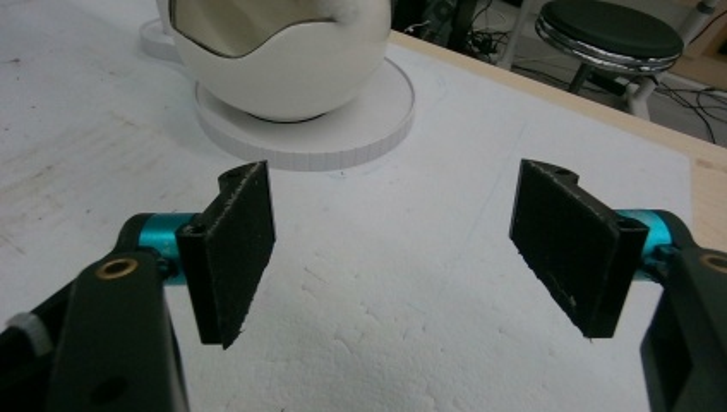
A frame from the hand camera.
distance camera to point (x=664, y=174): 278 mm.
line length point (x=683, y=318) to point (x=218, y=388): 152 mm.
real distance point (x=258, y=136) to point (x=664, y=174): 297 mm.
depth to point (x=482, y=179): 252 mm.
